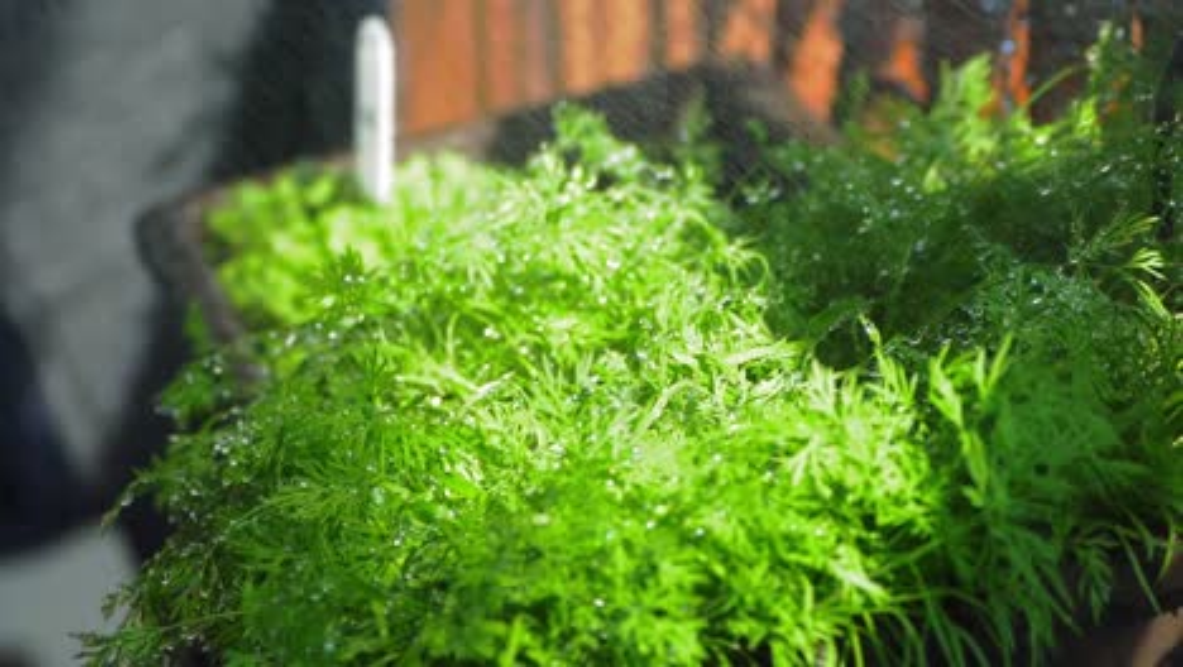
the plastic plant marker stake grasp width = 1.8 centimeters
